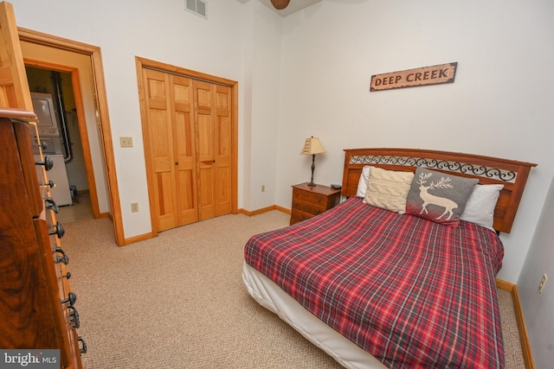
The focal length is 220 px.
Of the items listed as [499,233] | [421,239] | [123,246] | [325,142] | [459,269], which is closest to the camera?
[459,269]

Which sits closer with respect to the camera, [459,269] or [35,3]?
[459,269]

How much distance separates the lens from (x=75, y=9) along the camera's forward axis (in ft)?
6.08

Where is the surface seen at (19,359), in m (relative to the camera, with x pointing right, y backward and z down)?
(-0.62, -0.52, 0.42)

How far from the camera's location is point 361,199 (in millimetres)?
2430

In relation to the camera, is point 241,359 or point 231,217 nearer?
point 241,359

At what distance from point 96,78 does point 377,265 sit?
2.85 meters

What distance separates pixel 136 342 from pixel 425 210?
2.39 metres

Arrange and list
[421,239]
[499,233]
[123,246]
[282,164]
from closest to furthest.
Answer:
[421,239], [499,233], [123,246], [282,164]

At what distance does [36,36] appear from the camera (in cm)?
171

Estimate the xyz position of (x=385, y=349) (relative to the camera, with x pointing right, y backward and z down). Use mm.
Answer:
(449, -901, 684)

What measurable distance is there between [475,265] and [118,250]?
310 centimetres

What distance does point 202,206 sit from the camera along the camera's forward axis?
3180 mm

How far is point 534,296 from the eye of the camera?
1.50 meters

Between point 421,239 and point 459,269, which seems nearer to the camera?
point 459,269

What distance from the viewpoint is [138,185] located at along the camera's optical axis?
2.47 metres

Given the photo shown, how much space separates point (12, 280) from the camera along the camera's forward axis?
0.50 m

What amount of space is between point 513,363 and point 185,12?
4.09 m

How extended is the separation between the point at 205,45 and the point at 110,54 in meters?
1.07

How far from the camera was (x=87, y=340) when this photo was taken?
1355 mm

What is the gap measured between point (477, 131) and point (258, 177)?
261 cm

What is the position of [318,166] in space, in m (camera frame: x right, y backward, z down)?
(0.60, -3.20, -0.27)

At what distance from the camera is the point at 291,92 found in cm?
332
